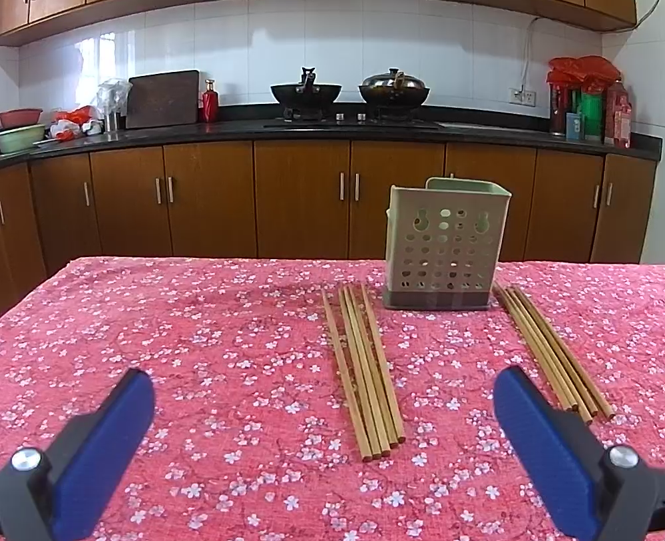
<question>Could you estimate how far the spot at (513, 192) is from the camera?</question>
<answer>about 62.8 in</answer>
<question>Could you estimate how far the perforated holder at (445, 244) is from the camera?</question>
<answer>about 17.2 in</answer>
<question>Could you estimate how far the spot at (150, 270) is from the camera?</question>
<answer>about 21.8 in</answer>
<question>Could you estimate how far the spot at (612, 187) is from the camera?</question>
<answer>about 61.5 in</answer>
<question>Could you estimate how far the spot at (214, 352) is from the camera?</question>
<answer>about 14.8 in</answer>
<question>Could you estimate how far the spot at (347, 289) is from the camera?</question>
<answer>about 19.9 in</answer>
